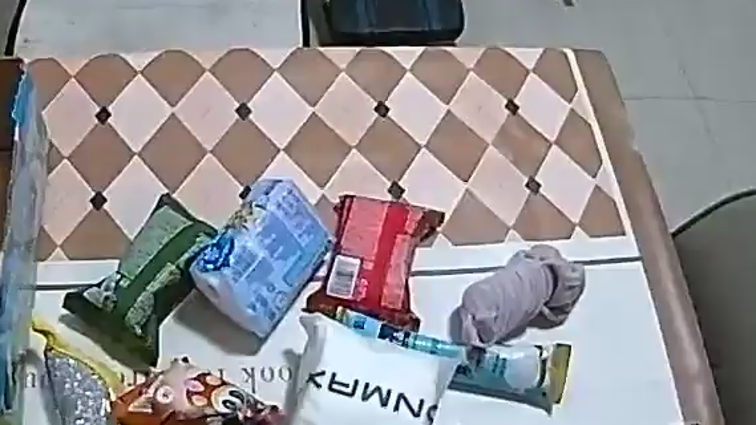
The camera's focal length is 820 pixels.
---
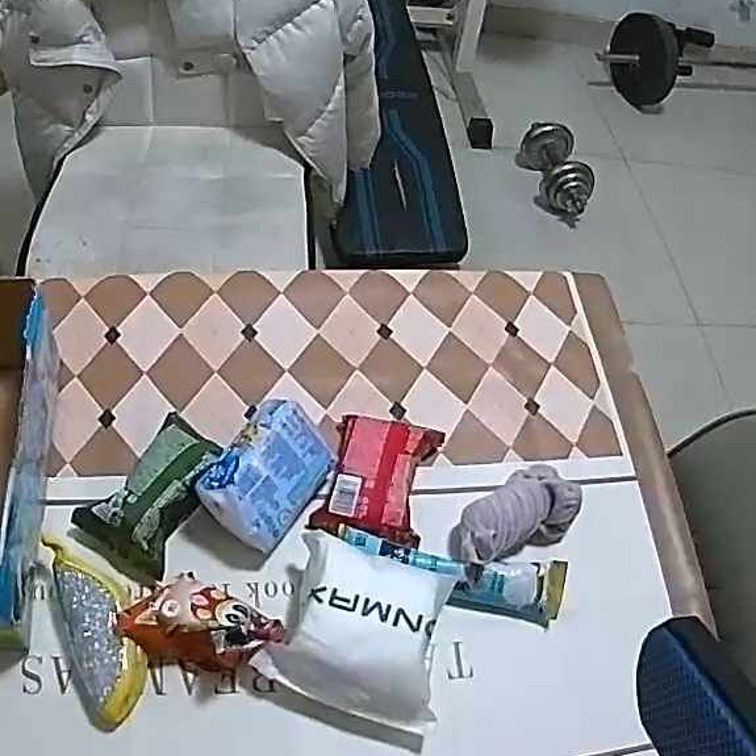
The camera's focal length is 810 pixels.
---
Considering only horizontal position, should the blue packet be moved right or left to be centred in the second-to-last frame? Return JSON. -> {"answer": "right"}
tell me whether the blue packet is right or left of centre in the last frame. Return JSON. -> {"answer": "left"}
